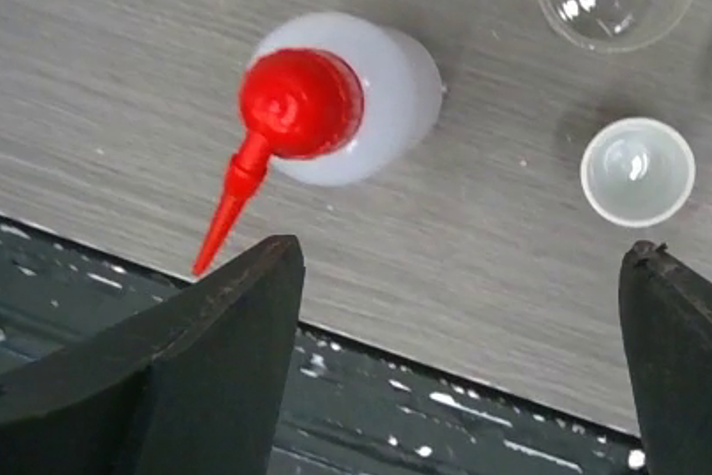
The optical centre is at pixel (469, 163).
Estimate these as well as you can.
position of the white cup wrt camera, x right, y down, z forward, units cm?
(6.8, 0.3, 31.3)
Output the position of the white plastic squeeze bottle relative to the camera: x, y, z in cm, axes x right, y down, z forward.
(-3.7, -2.1, 21.8)
